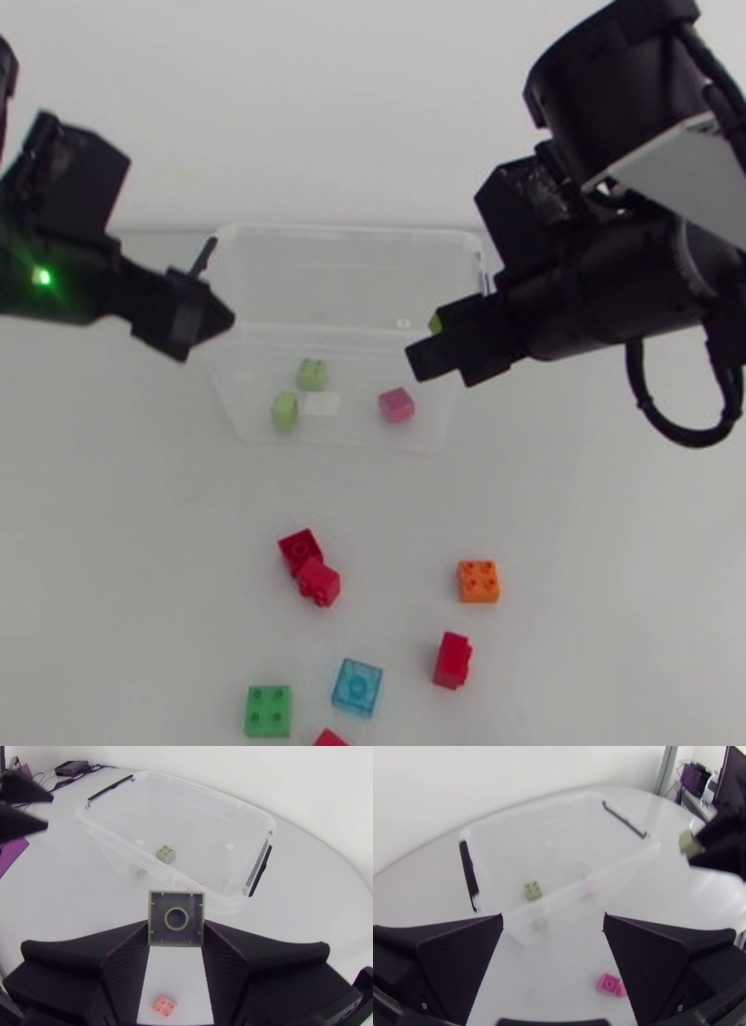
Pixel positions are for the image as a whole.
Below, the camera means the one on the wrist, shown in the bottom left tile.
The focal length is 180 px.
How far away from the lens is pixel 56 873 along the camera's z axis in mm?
366

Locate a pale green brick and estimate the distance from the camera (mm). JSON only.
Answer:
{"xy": [175, 917], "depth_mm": 99}

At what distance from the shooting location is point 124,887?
0.36m

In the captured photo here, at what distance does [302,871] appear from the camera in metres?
0.42

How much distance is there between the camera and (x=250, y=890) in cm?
18.9

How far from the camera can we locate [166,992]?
0.868 feet

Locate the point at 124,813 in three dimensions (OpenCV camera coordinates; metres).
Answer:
(-0.127, -0.149, 0.327)

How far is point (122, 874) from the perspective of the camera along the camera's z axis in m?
0.37

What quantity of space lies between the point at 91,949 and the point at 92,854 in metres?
0.43

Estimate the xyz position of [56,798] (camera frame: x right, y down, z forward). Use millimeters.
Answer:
(-580, -386, 558)

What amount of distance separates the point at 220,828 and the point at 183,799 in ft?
0.29

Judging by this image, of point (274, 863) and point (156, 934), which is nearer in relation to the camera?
point (156, 934)

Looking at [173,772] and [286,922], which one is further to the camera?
[173,772]

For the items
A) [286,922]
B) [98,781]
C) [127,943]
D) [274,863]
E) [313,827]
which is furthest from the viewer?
[98,781]

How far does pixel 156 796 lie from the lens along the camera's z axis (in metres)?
0.33

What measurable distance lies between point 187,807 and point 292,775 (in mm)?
411

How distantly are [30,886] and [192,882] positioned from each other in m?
0.46

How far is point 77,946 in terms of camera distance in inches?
1.84
